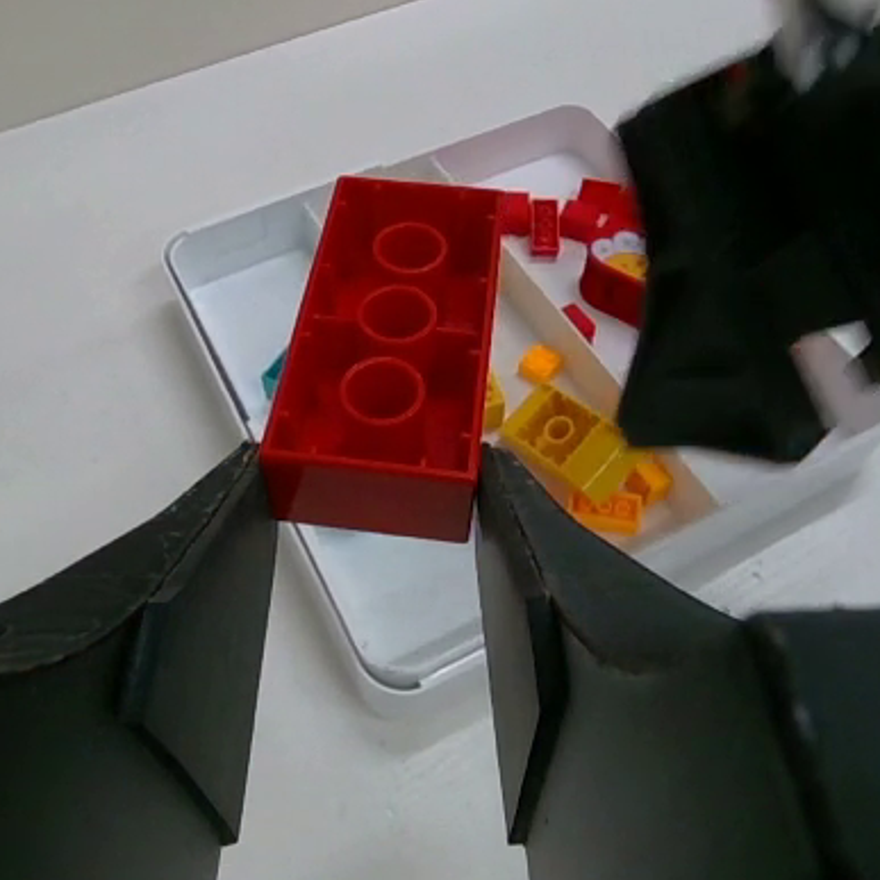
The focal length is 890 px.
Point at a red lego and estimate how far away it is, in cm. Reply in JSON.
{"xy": [371, 435], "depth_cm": 13.0}
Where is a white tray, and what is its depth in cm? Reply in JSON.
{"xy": [396, 599], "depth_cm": 38.0}
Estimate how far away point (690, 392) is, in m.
0.264
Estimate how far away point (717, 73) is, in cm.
22.5
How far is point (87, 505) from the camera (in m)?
0.417
